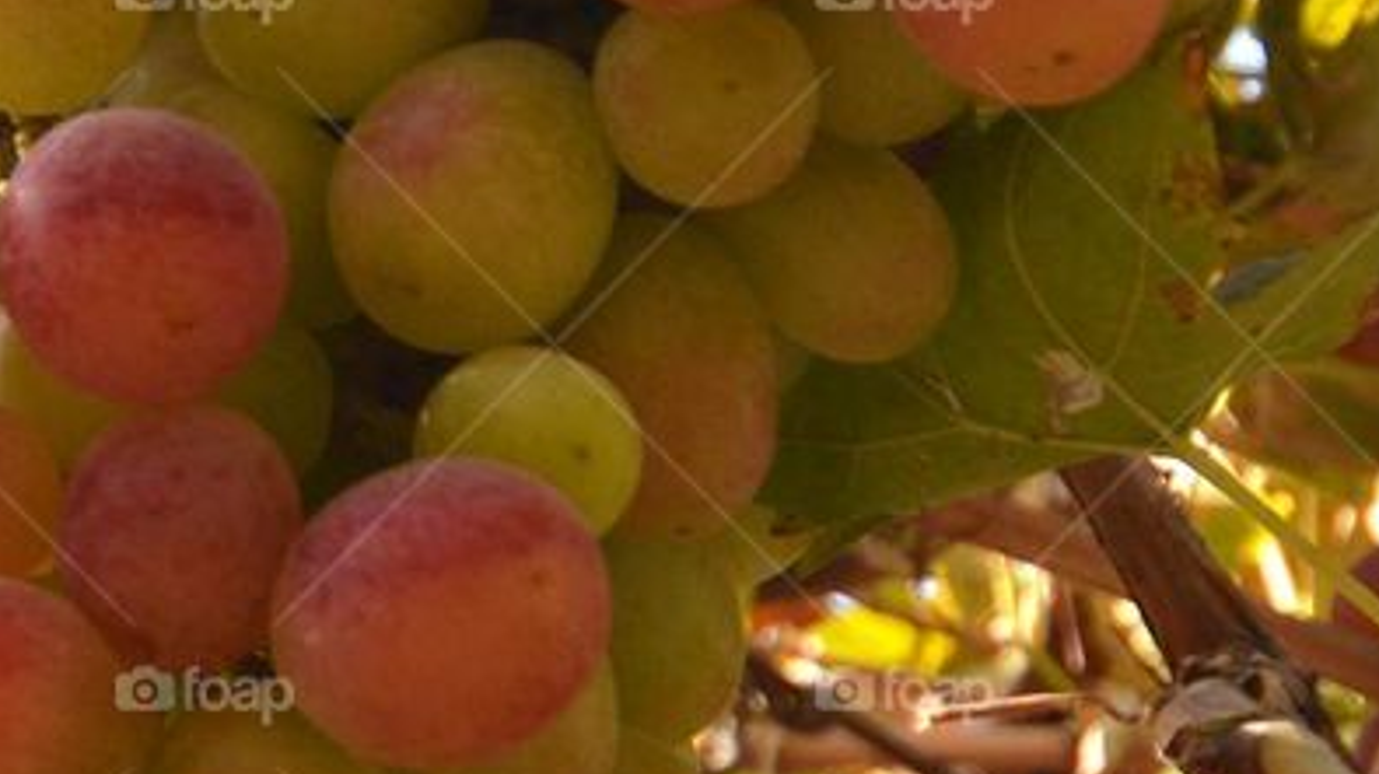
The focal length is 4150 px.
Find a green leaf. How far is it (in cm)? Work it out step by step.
Position in the image: (1041, 313)
Endpoints: (806, 534), (1212, 138)
Apparent span = √((1212 − 806)² + (534 − 138)²) = 567 px
Physical span ≈ 4.3 cm
Distance from the camera = focal length × physical span / apparent span = 4150 × 4.3 / 567 = 31.5 cm
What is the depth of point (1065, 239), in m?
0.308
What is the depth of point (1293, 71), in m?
0.490
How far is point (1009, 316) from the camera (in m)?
0.313
